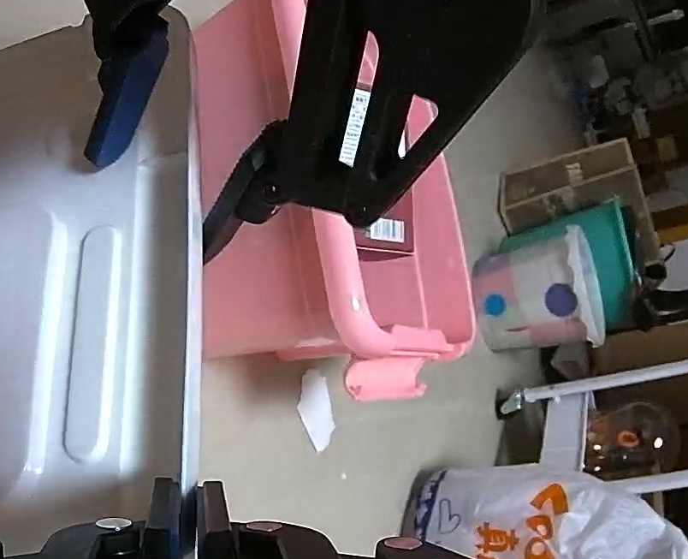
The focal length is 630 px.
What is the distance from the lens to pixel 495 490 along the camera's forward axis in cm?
62.3

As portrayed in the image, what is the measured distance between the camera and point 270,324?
1.208 ft

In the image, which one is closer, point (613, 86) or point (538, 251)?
point (538, 251)

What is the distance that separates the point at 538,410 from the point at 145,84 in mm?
1060

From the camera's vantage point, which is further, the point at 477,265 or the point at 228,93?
the point at 477,265

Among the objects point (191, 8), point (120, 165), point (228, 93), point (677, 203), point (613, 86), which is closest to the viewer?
point (120, 165)

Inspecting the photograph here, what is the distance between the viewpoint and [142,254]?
15.9cm

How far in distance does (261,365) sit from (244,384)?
0.03 metres

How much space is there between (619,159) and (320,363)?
2.987 feet

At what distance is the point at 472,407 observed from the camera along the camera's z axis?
860 mm

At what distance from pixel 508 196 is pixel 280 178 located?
1.14 m

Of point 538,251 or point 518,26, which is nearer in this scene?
point 518,26

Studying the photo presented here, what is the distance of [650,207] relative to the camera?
3.48 metres

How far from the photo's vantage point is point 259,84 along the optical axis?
382mm

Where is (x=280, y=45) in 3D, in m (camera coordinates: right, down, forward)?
(-0.033, -0.143, 0.376)

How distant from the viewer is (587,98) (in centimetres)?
429.2

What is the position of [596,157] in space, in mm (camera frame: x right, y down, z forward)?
(519, -248, 1214)

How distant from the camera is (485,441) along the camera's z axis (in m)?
0.89

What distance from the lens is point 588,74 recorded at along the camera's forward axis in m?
4.41

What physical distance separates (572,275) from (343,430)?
503mm

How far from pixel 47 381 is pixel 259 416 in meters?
0.31

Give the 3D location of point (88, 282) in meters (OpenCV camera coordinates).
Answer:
(-0.066, 0.000, 0.157)

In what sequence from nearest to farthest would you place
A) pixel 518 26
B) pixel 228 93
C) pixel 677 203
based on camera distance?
pixel 518 26 < pixel 228 93 < pixel 677 203
